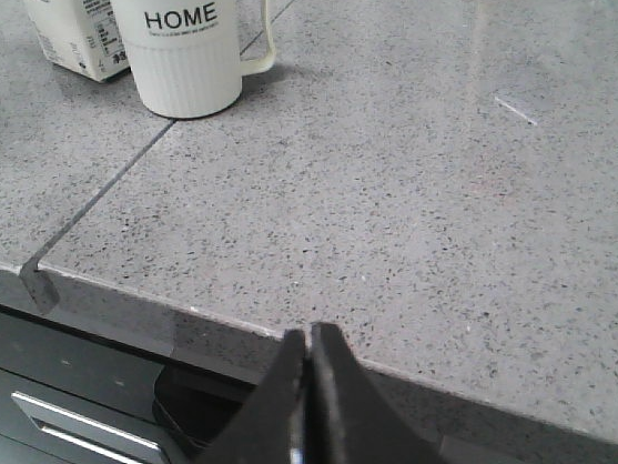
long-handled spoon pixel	not in this picture
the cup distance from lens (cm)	34.9
